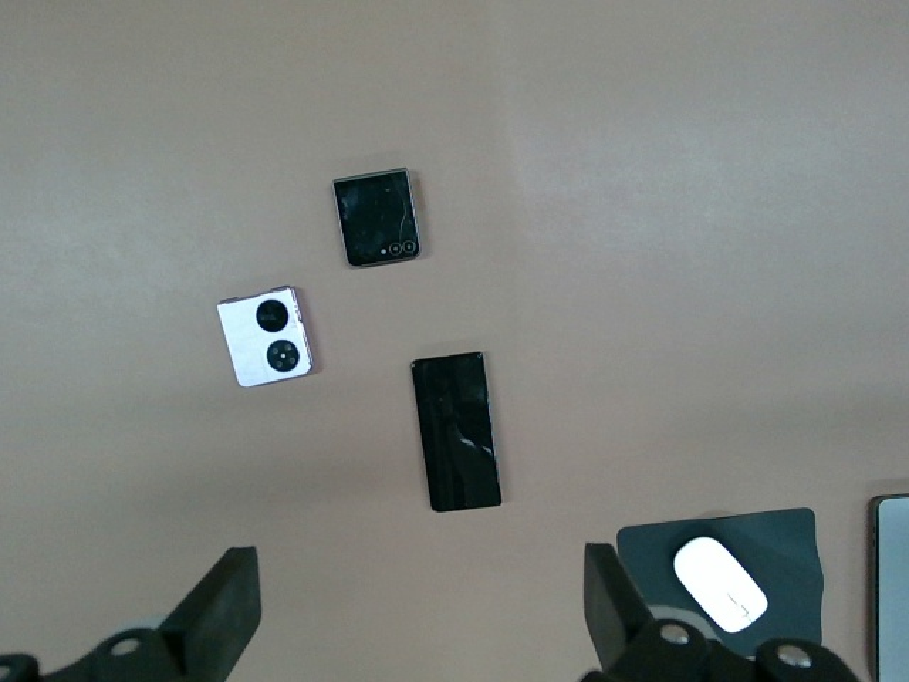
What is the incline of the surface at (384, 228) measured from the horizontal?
2 deg
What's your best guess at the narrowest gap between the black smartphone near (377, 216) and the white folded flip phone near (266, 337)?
2.4 in
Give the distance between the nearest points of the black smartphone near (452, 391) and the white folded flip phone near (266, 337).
3.9 in
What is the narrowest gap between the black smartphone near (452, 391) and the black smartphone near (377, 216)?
3.8 in
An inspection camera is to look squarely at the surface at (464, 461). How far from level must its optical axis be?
89 deg
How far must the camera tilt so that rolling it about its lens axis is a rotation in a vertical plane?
83 deg
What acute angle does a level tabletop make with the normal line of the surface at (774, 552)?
89 deg
